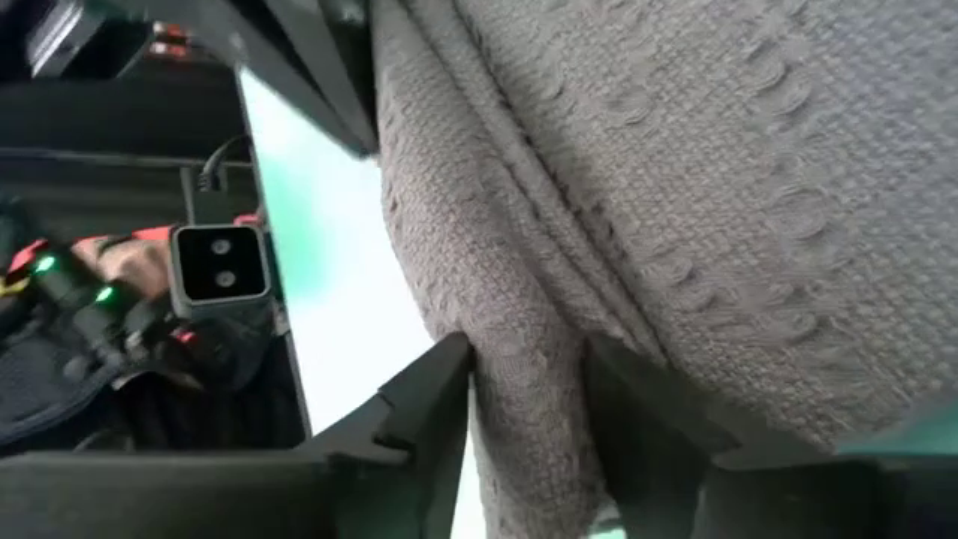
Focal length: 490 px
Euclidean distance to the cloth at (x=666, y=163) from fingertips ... 5 centimetres
